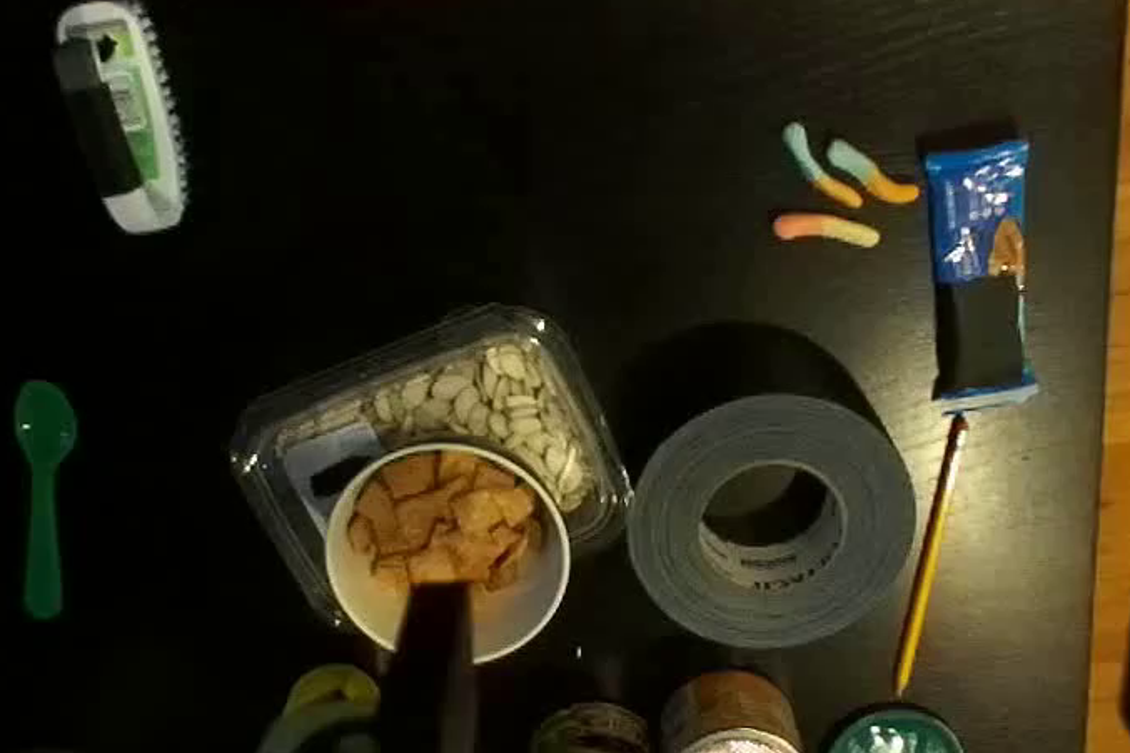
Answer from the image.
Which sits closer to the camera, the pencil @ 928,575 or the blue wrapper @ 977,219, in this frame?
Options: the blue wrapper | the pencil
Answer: the blue wrapper
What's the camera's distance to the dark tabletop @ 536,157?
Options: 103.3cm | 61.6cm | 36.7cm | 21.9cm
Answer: 61.6cm
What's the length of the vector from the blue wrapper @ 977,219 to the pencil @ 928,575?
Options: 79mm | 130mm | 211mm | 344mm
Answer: 211mm
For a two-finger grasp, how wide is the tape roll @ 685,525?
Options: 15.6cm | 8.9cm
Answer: 15.6cm
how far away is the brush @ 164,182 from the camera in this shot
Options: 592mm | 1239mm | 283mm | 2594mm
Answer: 592mm
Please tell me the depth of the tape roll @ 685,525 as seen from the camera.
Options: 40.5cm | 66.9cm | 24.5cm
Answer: 66.9cm
